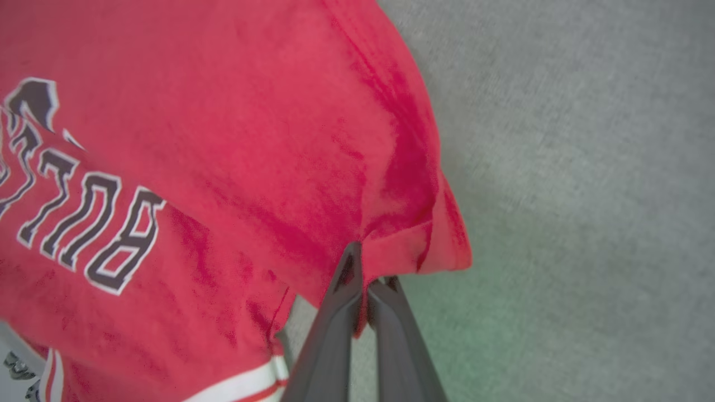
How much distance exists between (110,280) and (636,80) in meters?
0.274

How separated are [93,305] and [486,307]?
0.198 m

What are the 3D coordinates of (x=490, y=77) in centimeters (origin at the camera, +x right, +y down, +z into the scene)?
(6.2, -5.6, 12.6)

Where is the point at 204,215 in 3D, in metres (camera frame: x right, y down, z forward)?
(-0.070, 0.008, 0.126)

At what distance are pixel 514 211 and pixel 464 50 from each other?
0.079m

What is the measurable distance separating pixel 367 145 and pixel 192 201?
8.5 cm

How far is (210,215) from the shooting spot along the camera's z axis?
12.5 centimetres

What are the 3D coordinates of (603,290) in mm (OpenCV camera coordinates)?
(108, 40, 116)

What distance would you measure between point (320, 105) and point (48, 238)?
0.543 ft

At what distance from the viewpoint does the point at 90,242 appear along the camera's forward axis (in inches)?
5.54

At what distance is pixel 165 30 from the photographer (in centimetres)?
13.3

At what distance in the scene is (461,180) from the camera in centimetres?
12.5

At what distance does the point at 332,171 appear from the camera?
120mm

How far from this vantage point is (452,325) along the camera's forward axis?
0.407 feet

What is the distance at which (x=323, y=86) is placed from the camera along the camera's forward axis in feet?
0.393

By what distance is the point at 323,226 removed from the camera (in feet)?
0.388

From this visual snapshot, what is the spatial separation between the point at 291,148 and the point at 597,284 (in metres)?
0.147

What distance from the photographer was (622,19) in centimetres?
12.3
